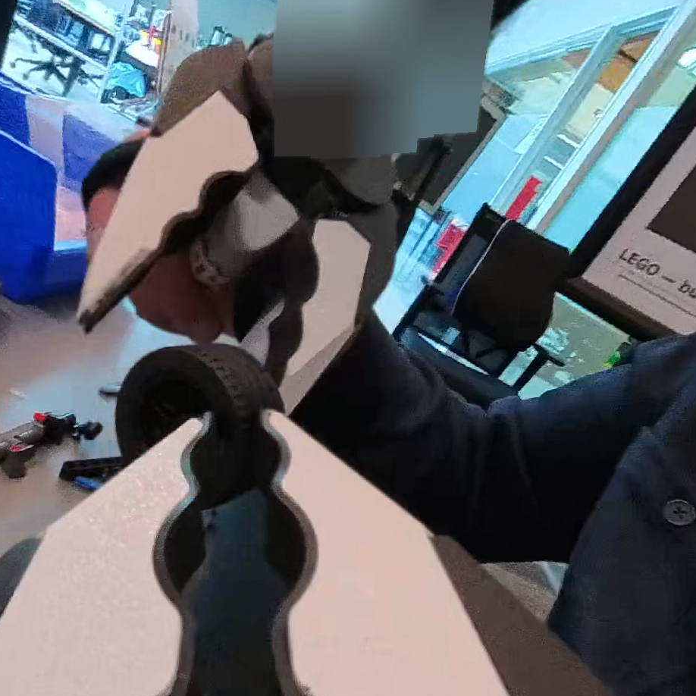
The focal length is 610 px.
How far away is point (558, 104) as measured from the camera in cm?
537.4

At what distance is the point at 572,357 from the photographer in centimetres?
444.2

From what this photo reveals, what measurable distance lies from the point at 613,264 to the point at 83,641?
776mm

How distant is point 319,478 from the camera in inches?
4.19

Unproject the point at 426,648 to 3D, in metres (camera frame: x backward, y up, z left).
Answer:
(-0.072, -0.038, -0.010)

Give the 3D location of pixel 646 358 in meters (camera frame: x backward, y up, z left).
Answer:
(-0.423, -0.016, -0.178)

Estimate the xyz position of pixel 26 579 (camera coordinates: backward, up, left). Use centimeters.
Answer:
(-7.4, -3.2, 4.5)

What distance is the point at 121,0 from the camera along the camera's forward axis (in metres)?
5.320

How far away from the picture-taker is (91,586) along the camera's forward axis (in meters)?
0.075

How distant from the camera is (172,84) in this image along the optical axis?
209 mm

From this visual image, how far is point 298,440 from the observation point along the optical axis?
0.118m

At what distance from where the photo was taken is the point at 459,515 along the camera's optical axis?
1.457 ft

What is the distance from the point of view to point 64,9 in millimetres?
5351
